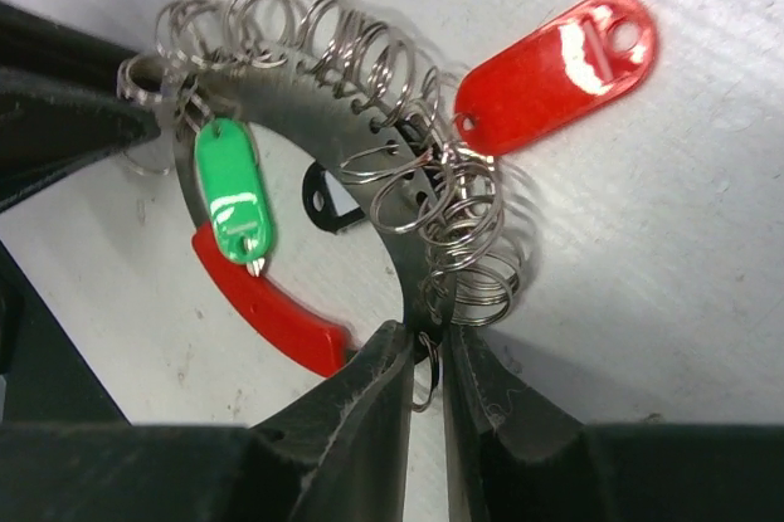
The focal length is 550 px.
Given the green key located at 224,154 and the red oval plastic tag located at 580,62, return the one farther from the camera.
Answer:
The green key.
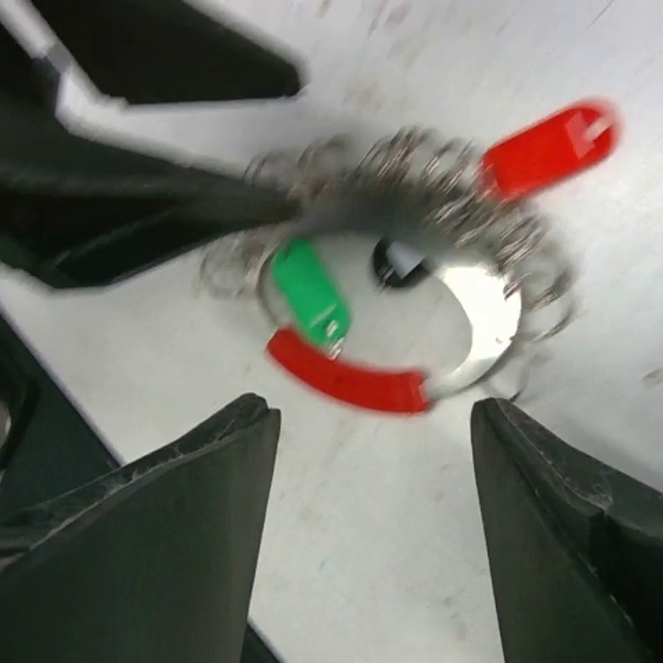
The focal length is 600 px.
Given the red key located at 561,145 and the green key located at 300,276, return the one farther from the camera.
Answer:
The green key.
